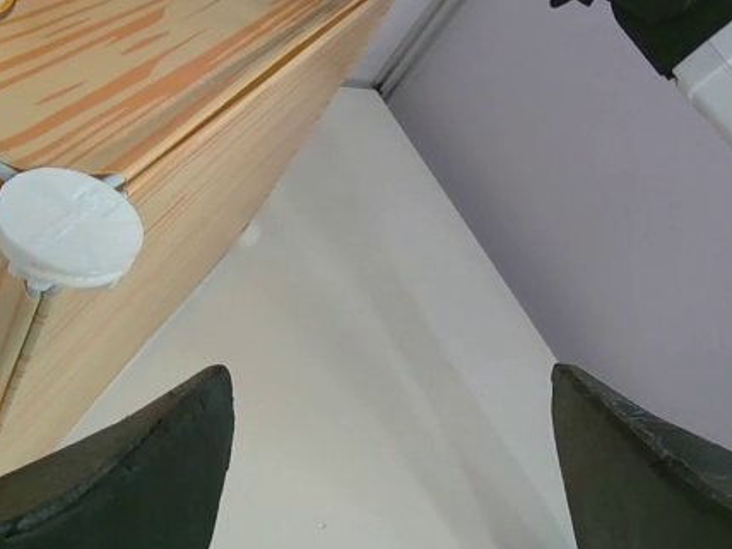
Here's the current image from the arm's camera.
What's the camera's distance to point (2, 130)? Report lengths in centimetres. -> 18.8 centimetres
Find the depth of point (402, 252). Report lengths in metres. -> 0.826 metres
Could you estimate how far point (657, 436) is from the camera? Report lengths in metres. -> 0.096 metres
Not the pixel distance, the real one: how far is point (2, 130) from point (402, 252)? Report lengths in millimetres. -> 655 millimetres
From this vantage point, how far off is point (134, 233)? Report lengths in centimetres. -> 18.2 centimetres
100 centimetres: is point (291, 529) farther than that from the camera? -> No
